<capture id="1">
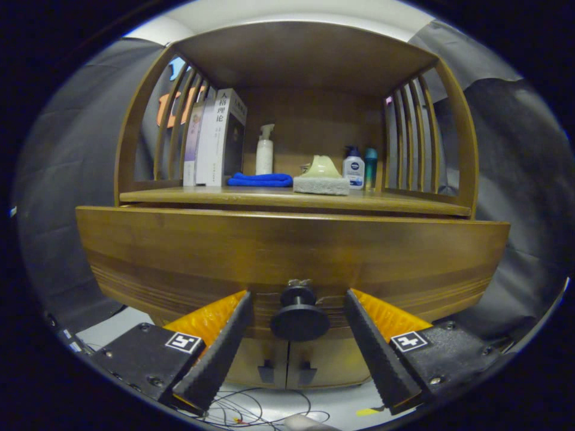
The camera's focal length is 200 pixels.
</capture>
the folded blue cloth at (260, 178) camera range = 40 cm
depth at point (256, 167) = 50 cm
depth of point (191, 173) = 39 cm
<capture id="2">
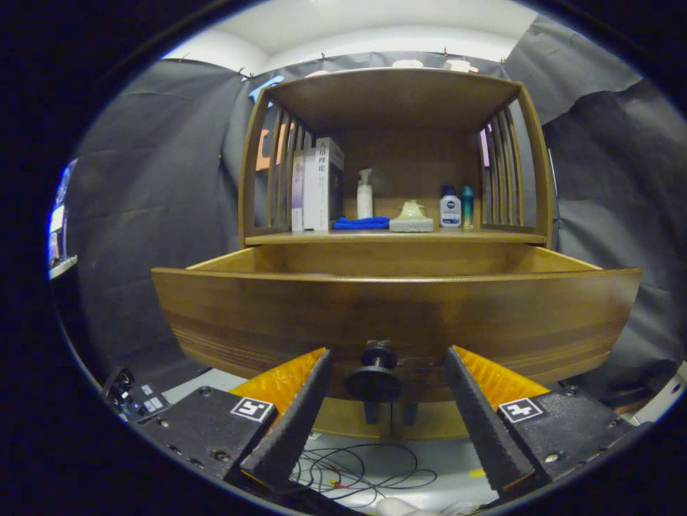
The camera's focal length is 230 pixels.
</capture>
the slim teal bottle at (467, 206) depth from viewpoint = 60 cm
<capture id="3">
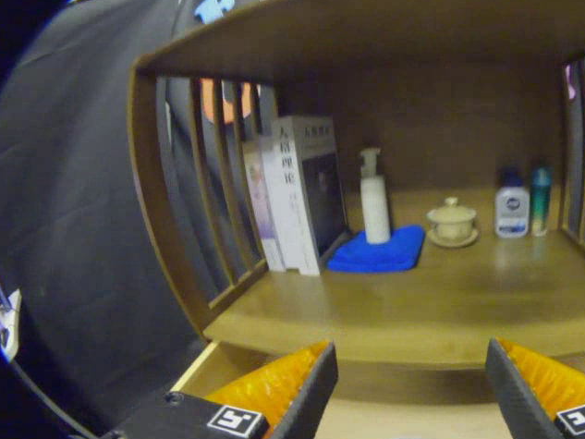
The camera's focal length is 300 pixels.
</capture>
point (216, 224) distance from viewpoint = 42 cm
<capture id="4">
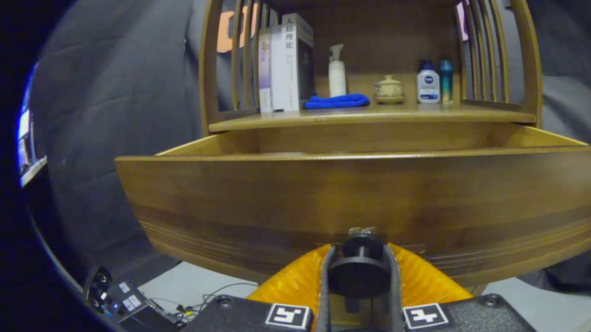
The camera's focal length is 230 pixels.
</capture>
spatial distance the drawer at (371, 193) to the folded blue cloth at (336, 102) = 39 cm
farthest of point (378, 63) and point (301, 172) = point (378, 63)
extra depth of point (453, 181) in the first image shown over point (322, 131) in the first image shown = 14 cm
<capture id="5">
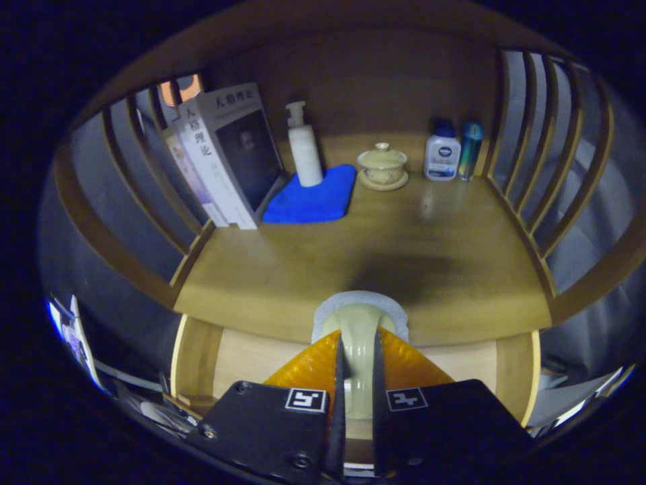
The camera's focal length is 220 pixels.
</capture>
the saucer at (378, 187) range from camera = 35 cm
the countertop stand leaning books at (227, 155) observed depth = 27 cm
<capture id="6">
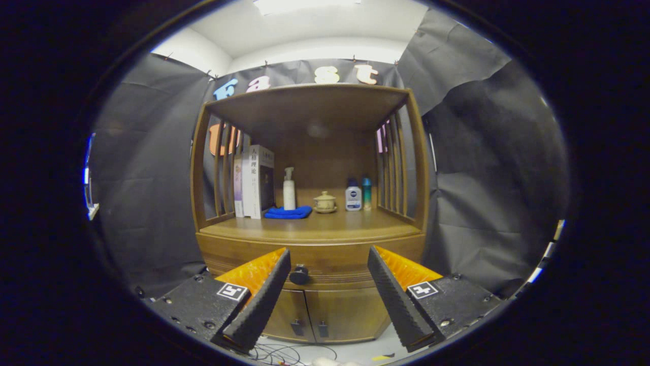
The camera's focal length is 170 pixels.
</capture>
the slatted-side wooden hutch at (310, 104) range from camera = 40 cm
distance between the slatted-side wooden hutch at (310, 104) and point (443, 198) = 87 cm
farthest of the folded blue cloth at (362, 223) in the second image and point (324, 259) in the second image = the folded blue cloth at (362, 223) in the second image
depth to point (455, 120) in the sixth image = 68 cm
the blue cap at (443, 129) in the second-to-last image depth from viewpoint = 27 cm
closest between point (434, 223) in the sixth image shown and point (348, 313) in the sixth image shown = point (348, 313) in the sixth image shown
